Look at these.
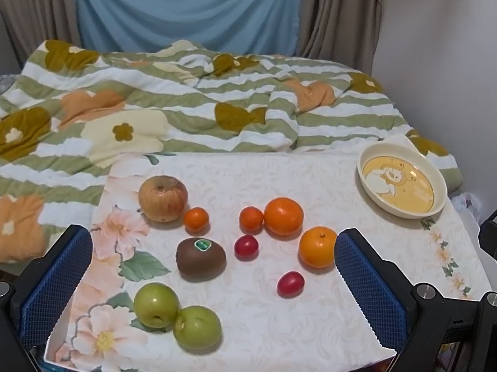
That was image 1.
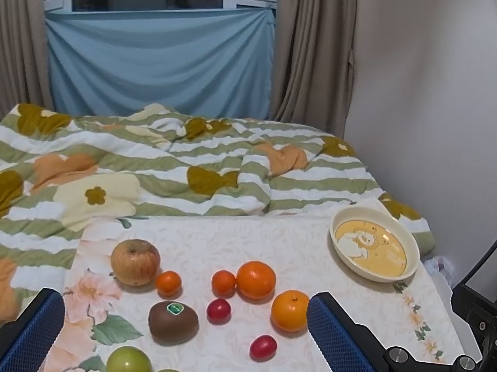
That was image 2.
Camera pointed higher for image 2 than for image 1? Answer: yes
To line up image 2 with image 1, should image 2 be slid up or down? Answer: up
